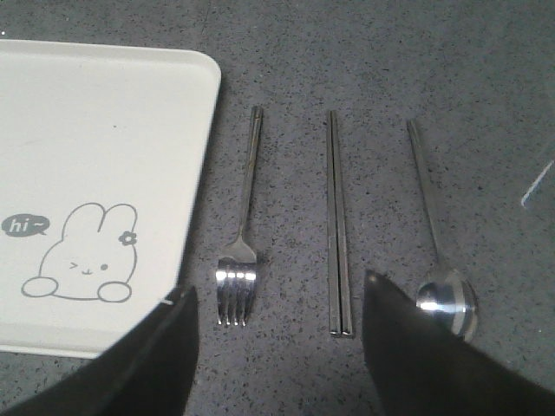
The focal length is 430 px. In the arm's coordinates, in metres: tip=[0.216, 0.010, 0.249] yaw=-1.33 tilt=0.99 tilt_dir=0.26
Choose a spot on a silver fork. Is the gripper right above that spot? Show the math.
Silver fork: at (236, 273)
Where the gripper would land: (294, 414)
Error right in the picture ≈ -0.034 m
Error up in the picture ≈ 0.079 m
Picture right, in the arm's axes = (cos(yaw), sin(yaw)) = (cos(-1.33), sin(-1.33)) = (0.238, -0.971)
Picture up, in the arm's axes = (-sin(yaw), cos(yaw)) = (0.971, 0.238)
Move = error right · picture right + error up · picture up = -0.034 · (0.238, -0.971) + 0.079 · (0.971, 0.238) = (0.069, 0.052) m
New position = tip + move = (0.216, 0.010) + (0.069, 0.052) = (0.285, 0.062) m
Distance to move = √(0.069² + 0.052²) = 0.086 m
Lined up (within 0.02 m)? 0.086 ≥ 0.02, so no
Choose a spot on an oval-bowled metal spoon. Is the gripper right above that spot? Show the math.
Oval-bowled metal spoon: at (446, 296)
Where the gripper would land: (294, 414)
Error right in the picture ≈ 0.096 m
Error up in the picture ≈ 0.065 m
Picture right, in the arm's axes = (cos(yaw), sin(yaw)) = (cos(-1.33), sin(-1.33)) = (0.238, -0.971)
Picture up, in the arm's axes = (-sin(yaw), cos(yaw)) = (0.971, 0.238)
Move = error right · picture right + error up · picture up = 0.096 · (0.238, -0.971) + 0.065 · (0.971, 0.238) = (0.086, -0.078) m
New position = tip + move = (0.216, 0.010) + (0.086, -0.078) = (0.302, -0.068) m
Distance to move = √(0.086² + (-0.078)²) = 0.116 m
Lined up (within 0.02 m)? 0.116 ≥ 0.02, so no
